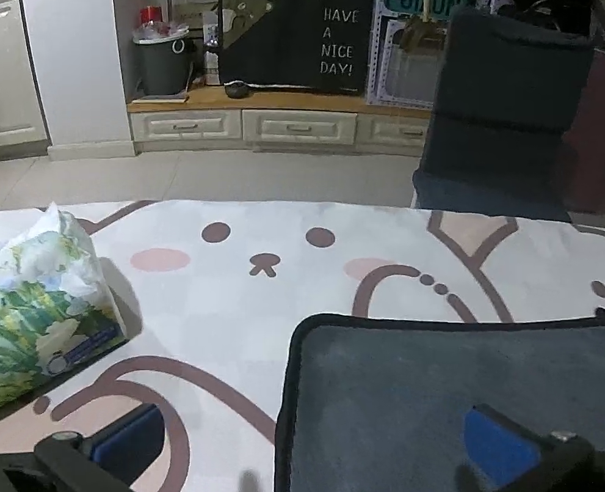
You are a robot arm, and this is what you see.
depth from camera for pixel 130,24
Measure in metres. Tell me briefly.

Estimated at 1.7 metres.

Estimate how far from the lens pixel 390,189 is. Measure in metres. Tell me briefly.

1.8 metres.

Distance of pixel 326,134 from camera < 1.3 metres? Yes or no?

No.

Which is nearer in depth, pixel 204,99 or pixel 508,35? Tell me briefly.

Pixel 508,35, it seems.

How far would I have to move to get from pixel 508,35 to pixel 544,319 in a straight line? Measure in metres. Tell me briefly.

Around 0.8 metres.

